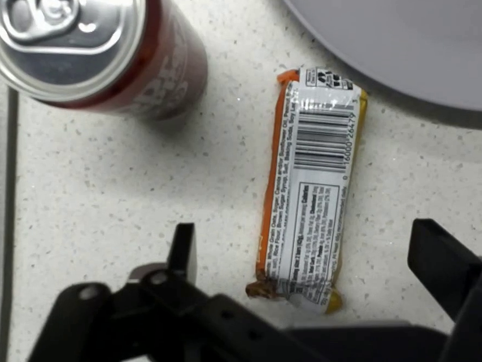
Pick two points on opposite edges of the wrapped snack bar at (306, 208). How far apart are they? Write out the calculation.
True size ≈ 11.8 cm
Edges: (293, 303), (327, 68)
Size in the image = √((327 - 293)² + (303 - 68)²) = 237 px
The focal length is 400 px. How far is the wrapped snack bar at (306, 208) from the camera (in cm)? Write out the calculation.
Distance = focal length · true size / size in the image = 400 · 11.8 / 237 = 19.9 cm
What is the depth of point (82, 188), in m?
0.230
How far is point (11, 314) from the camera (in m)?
0.245
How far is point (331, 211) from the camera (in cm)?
19.1
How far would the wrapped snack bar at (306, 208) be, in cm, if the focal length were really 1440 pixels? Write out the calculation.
Distance = focal length · true size / size in the image = 1440 · 11.8 / 237 = 71.7 cm
